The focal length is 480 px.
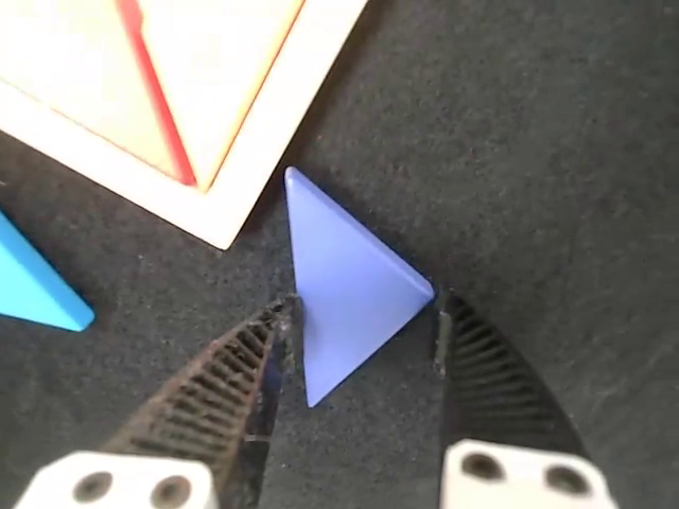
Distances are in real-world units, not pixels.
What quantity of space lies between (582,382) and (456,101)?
88mm

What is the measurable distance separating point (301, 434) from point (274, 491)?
2.5 centimetres

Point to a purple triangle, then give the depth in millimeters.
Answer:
[345, 276], 117 millimeters

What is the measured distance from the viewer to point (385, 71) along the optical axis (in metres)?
0.11

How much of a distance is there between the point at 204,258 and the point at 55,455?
0.09m

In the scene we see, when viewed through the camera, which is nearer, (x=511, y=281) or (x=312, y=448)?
(x=511, y=281)

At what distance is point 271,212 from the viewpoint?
4.72 inches

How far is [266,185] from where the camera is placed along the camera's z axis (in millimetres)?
117

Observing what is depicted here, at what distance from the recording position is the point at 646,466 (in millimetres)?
150

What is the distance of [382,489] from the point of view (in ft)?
0.51

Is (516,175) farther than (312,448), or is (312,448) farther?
(312,448)

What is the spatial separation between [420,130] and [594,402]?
0.10 m

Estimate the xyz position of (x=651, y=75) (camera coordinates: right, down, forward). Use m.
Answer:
(0.070, -0.038, 0.107)

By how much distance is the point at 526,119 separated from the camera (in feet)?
0.36

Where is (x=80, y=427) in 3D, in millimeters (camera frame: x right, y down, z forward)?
(-77, 55, 147)

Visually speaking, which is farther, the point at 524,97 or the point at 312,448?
the point at 312,448

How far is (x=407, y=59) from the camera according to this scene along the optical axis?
10.6cm

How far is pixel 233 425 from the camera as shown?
0.09 m
